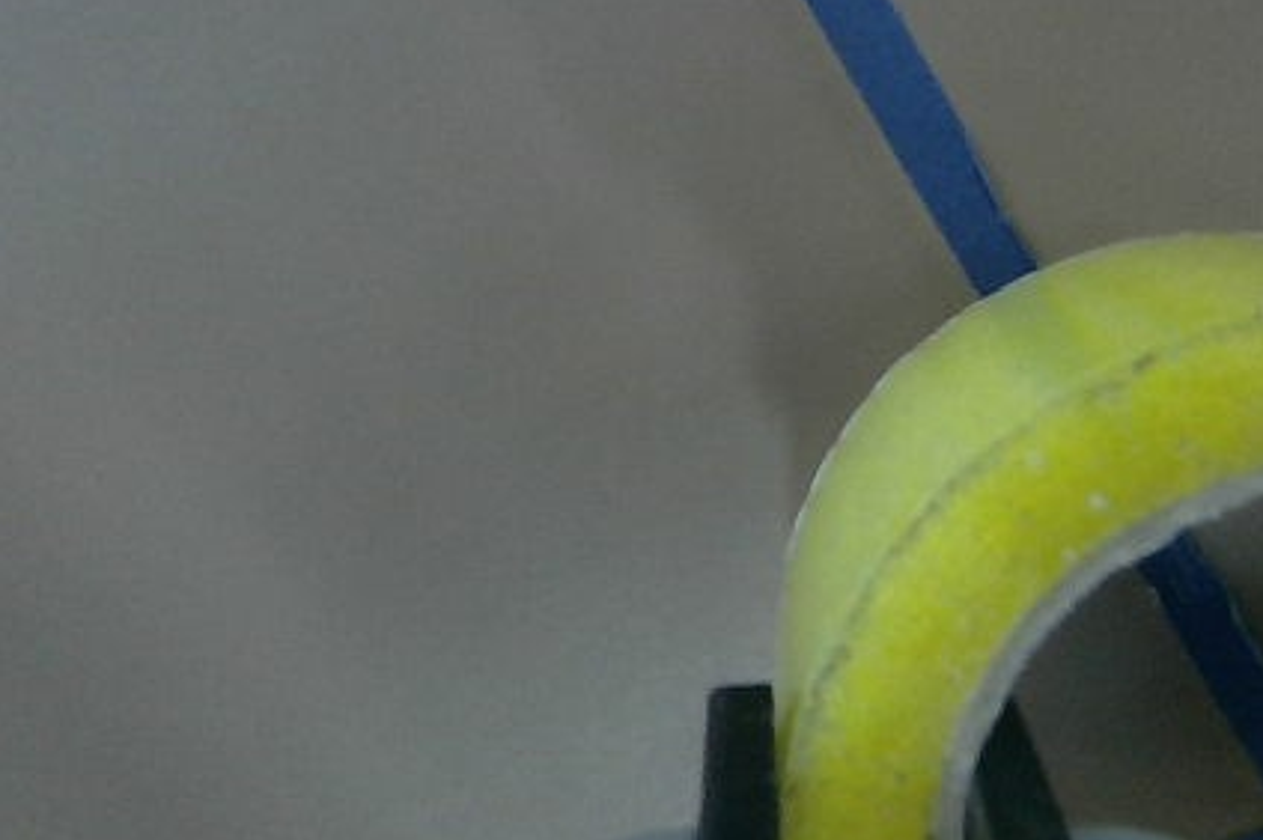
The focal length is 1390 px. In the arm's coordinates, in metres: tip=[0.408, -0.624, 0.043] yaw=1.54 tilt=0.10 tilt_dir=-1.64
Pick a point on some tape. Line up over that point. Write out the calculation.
Tape: at (1139, 391)
Spot straight below the gripper: (858, 772)
Offset right in the image ≈ 0.029 m
Offset up in the image ≈ 0.049 m
Image right, in the arm's axes = (cos(yaw), sin(yaw)) = (cos(1.54), sin(1.54)) = (0.031, 1.000)
Image up, in the arm's axes = (-sin(yaw), cos(yaw)) = (-1.000, 0.031)
Move = offset right × image right + offset up × image up = 0.029 × (0.031, 1.000) + 0.049 × (-1.000, 0.031) = (-0.048, 0.031) m
Target = tip + move = (0.408, -0.624) + (-0.048, 0.031) = (0.360, -0.593) m
Distance to move = √((-0.048)² + 0.031²) = 0.057 m
Lined up before the move (within 0.02 m)? 0.057 ≥ 0.02, so no
